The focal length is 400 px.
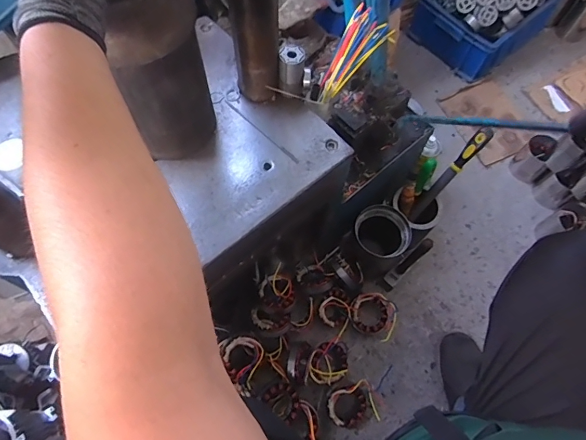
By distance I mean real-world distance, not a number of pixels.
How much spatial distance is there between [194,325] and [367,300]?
74.1cm

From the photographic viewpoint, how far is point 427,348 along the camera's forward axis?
2.988ft

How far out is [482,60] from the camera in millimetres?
1163

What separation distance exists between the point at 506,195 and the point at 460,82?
40.1 centimetres

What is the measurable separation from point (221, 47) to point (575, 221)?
35.72 inches

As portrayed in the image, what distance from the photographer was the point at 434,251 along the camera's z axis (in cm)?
100.9

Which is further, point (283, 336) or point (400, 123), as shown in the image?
point (283, 336)

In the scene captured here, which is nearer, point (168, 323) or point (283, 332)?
point (168, 323)

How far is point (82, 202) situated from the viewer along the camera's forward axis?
0.682ft

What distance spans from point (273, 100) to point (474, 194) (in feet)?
2.292

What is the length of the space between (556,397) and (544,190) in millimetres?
719

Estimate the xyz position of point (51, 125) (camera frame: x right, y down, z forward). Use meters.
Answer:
(-0.142, -0.056, 0.235)

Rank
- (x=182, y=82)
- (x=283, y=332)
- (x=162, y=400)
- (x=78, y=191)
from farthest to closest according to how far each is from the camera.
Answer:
(x=283, y=332), (x=182, y=82), (x=78, y=191), (x=162, y=400)

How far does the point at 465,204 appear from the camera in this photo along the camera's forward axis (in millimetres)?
1063

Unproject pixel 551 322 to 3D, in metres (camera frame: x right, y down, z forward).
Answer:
(0.322, 0.127, 0.495)

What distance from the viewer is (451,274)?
3.221 feet

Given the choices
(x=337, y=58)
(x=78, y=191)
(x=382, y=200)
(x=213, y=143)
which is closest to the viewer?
(x=78, y=191)

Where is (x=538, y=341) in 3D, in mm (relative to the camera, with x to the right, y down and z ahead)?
(311, 153, 504)

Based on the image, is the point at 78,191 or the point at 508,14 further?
the point at 508,14

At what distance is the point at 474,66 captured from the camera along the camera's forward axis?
1.214 meters

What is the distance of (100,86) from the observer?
0.881 feet

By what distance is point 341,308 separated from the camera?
89.3 cm

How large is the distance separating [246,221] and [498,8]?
40.18 inches
